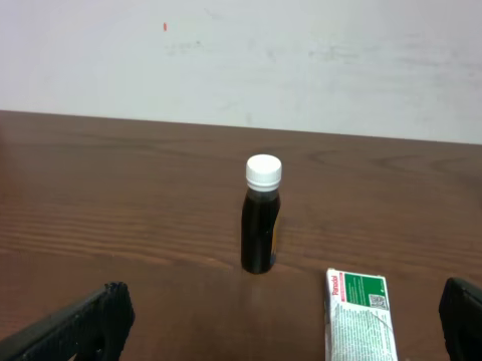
1. Is the green-and-white box at (x=359, y=336) closest to the left or right edge of the photo?
Right.
2. Starting from the centre of the picture, which direction leads away from the green-and-white box at (x=359, y=336), left or right?
Left.
